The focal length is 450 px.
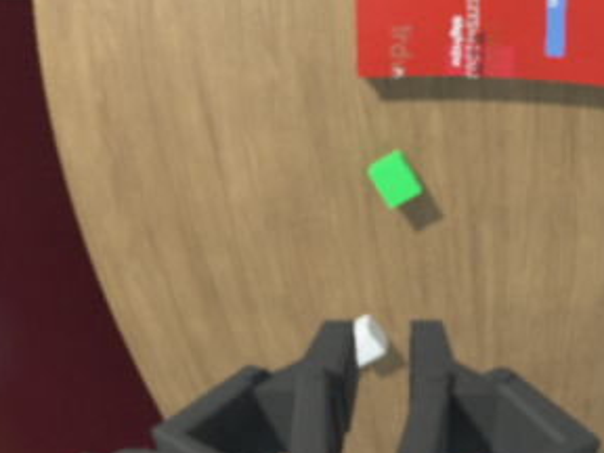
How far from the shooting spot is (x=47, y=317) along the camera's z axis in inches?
22.74

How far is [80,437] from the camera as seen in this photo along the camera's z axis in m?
0.577

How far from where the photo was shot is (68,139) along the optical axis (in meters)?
0.384

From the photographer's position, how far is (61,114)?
37.7 cm

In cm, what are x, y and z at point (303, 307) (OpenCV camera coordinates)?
(0.0, 7.1, 39.3)

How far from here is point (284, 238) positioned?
0.374 m

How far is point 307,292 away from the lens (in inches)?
15.25

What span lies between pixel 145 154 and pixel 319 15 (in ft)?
0.592

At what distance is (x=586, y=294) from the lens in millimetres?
333

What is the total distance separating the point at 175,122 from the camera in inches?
14.11

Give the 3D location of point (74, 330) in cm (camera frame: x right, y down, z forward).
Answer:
(-36.1, 14.0, 62.8)

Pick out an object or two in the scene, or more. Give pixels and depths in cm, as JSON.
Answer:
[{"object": "block", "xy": [395, 179], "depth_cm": 31.1}, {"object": "plug", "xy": [370, 340], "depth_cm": 35.8}]
